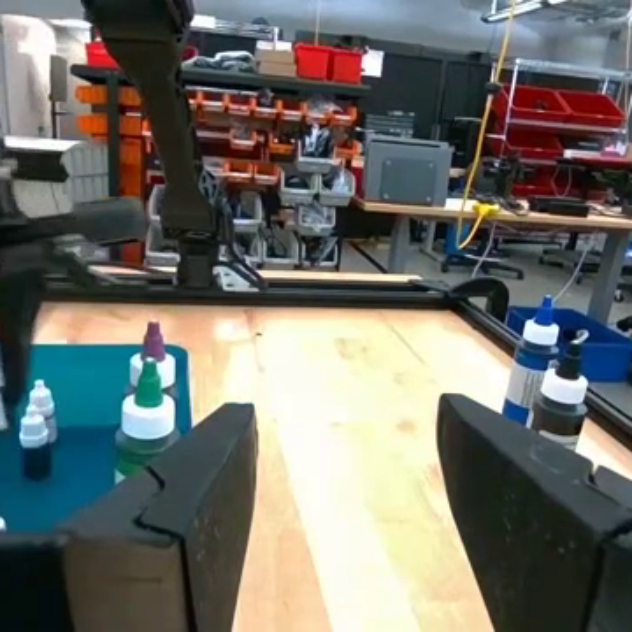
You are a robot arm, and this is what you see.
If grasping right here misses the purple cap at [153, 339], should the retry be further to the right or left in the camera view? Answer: Left.
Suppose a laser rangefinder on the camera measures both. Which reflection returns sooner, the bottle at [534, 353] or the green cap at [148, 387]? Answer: The green cap.
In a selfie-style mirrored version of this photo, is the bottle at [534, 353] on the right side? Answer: No.
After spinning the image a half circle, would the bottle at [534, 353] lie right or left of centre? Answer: Left.
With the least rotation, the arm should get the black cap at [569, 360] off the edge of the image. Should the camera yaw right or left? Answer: Left.
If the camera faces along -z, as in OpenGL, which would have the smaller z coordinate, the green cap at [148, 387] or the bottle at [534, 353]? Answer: The bottle.
